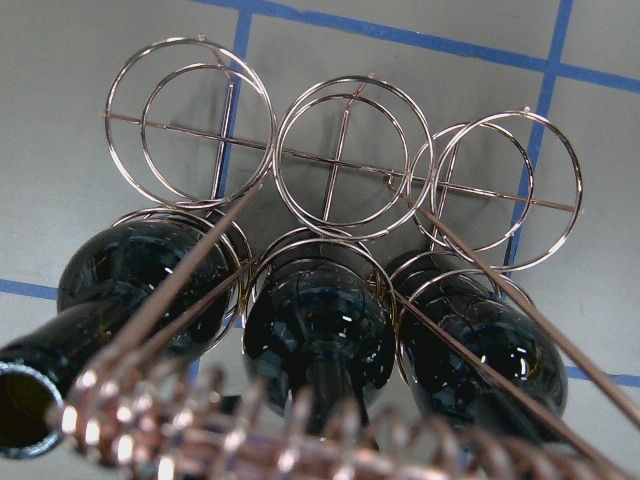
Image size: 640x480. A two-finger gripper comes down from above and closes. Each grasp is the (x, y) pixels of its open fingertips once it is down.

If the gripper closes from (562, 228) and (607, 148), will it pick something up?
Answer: No

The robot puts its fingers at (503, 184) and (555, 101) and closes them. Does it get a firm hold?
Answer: Yes

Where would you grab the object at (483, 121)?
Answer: [[511, 174], [552, 115]]

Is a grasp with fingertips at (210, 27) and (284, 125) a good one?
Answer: No

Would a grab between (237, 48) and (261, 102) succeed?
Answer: No

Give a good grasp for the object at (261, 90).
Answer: [[234, 90], [264, 61]]

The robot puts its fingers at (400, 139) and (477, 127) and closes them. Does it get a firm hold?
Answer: No

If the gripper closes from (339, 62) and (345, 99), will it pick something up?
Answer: Yes

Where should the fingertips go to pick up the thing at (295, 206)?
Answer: [[304, 71], [316, 125]]

